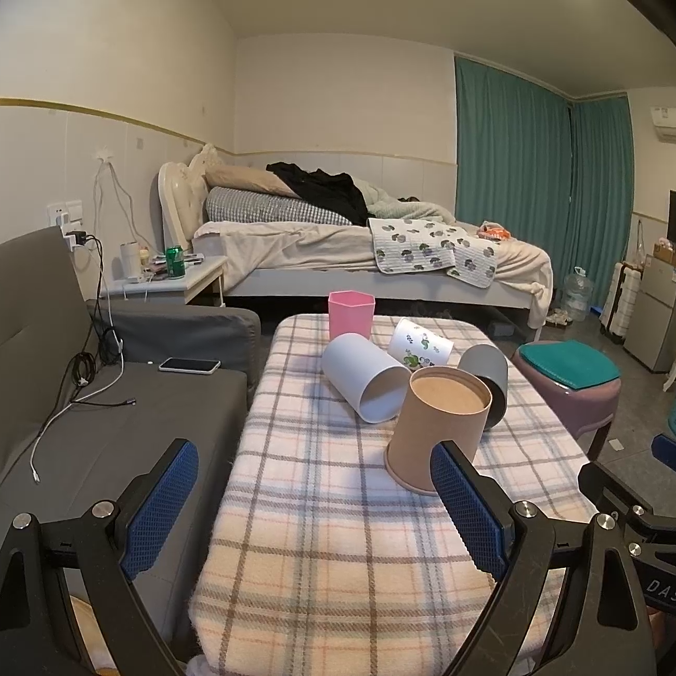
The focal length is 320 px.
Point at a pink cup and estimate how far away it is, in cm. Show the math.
Pixel: (350, 313)
Edges: (329, 315), (373, 314)
Size in pixels = √((373 − 329)² + (315 − 314)²) = 44 px
True size ≈ 6.0 cm
Distance from the camera = focal length × true size / size in pixels = 320 × 6.0 / 44 = 43.6 cm
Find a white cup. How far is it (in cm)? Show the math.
Pixel: (367, 377)
Edges: (346, 401), (383, 350)
Size in pixels = √((383 − 346)² + (401 − 350)²) = 63 px
True size ≈ 6.8 cm
Distance from the camera = focal length × true size / size in pixels = 320 × 6.8 / 63 = 34.5 cm
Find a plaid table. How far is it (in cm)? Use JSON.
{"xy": [326, 521], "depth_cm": 23.2}
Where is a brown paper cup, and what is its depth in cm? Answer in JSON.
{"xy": [433, 428], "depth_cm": 22.9}
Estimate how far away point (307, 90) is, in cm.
219.2
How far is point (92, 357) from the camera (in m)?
0.761
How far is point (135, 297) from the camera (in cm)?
100.3
